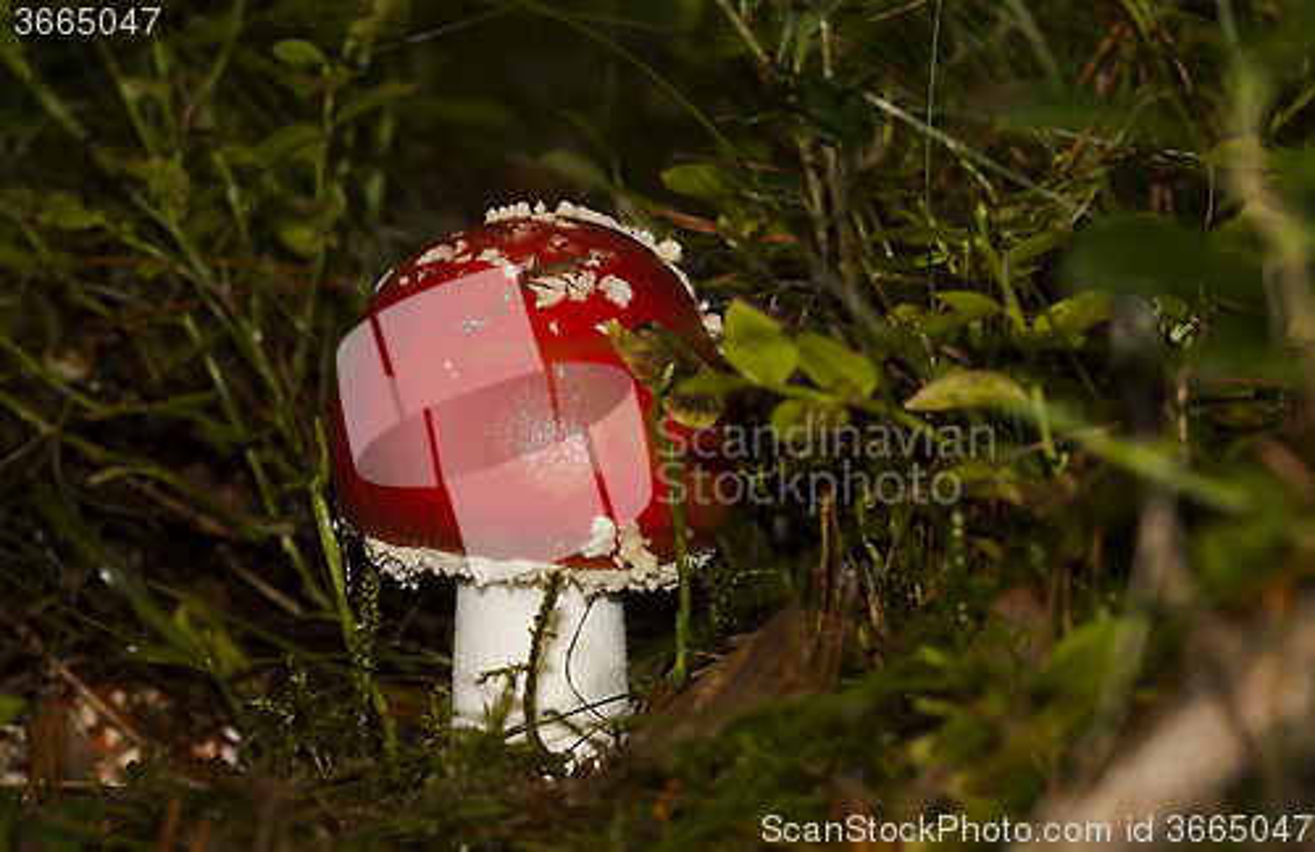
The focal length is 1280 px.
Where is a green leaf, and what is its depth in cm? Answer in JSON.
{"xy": [1161, 264], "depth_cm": 17.2}
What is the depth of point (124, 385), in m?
0.382
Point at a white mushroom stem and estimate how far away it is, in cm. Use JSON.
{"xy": [561, 661], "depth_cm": 27.9}
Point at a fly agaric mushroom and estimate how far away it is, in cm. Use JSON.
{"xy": [529, 445], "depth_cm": 24.6}
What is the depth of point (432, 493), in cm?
24.8
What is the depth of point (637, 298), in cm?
25.8
